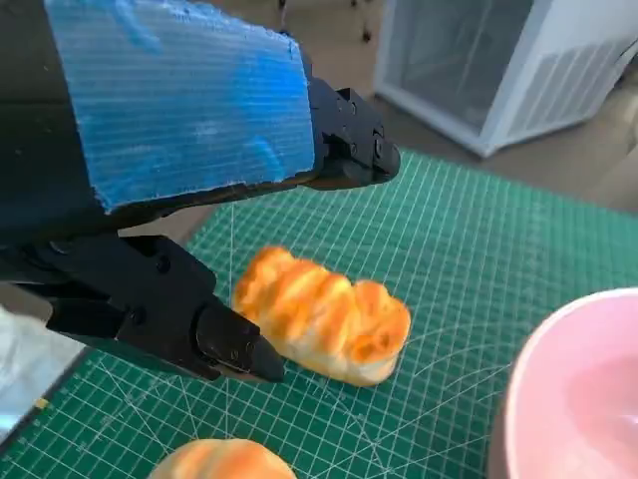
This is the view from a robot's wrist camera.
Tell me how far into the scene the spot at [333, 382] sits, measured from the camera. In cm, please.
24.0 cm

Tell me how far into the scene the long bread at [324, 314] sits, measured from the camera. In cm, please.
21.7 cm

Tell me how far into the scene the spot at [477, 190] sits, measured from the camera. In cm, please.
36.1 cm

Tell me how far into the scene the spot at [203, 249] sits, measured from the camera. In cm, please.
30.3 cm

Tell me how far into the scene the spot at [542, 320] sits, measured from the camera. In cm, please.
27.4 cm

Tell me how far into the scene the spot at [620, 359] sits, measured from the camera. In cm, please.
21.0 cm

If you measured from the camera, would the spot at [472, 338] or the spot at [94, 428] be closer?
the spot at [94, 428]

